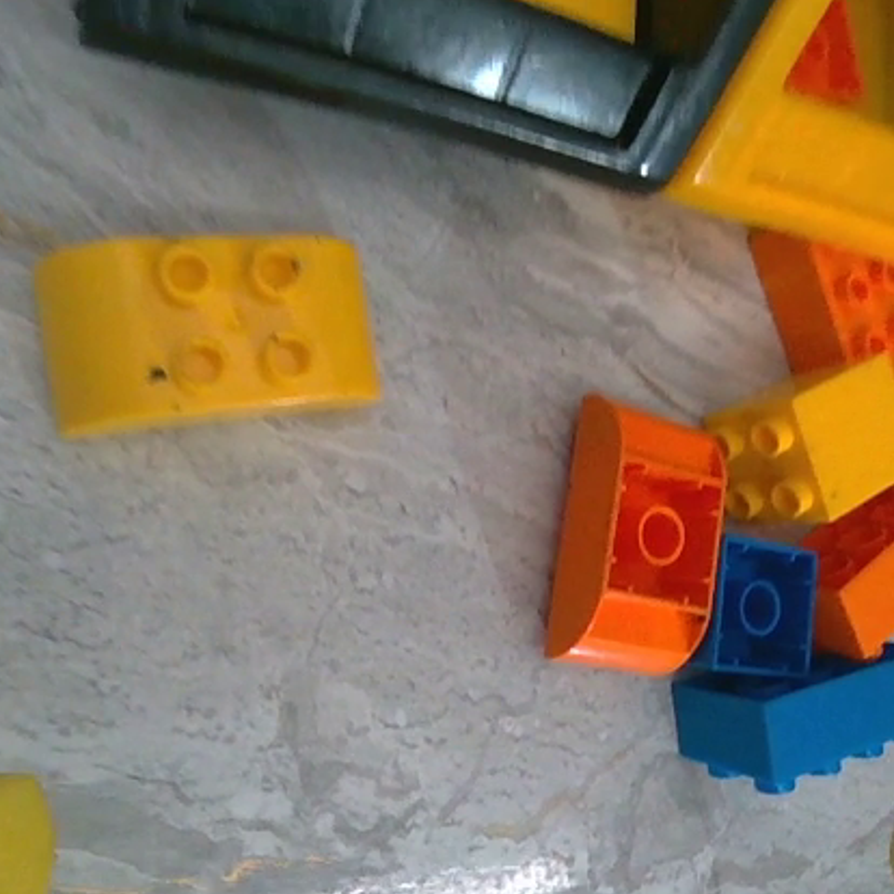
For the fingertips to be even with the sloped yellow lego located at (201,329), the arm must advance 8.0 centimetres.
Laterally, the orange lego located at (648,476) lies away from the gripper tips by 4.0 centimetres right.
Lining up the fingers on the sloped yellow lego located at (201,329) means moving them 4.8 centimetres left and 3.5 centimetres up.
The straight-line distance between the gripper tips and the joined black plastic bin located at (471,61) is 13.6 centimetres.
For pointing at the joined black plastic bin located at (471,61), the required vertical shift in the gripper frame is up.
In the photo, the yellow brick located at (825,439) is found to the right of the gripper.
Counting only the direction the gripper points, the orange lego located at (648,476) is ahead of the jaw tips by 10.8 centimetres.
